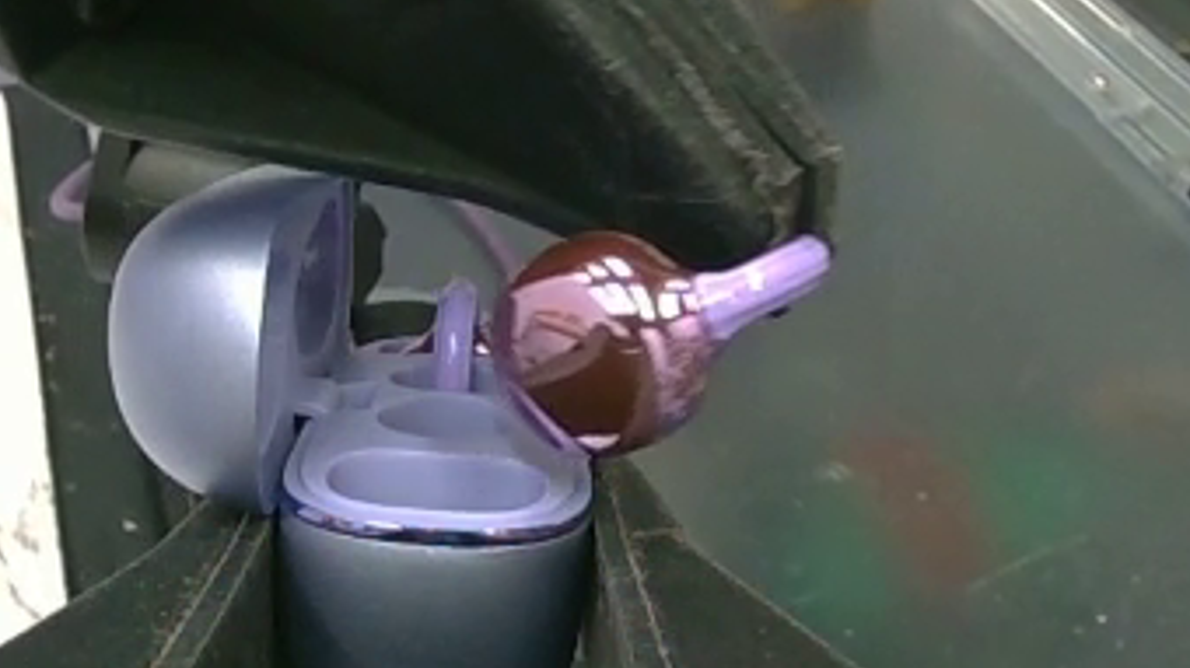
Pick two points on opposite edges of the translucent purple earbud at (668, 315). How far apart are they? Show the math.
Actual span: about 1.4 cm
Edges: (584, 236), (714, 359)
Span in pixels = sqrt((714 - 584)^2 + (359 - 236)^2) = 179 px
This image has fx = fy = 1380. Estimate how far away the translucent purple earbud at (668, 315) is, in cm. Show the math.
Distance from the camera = focal length * actual span / span in pixels = 1380 * 1.4 / 179 = 10.8 cm
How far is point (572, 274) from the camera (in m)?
0.11
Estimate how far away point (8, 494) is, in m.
0.49
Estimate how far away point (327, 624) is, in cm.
11.3
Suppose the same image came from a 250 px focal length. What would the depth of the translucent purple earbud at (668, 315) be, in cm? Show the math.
Distance from the camera = focal length * actual span / span in pixels = 250 * 1.4 / 179 = 2.0 cm
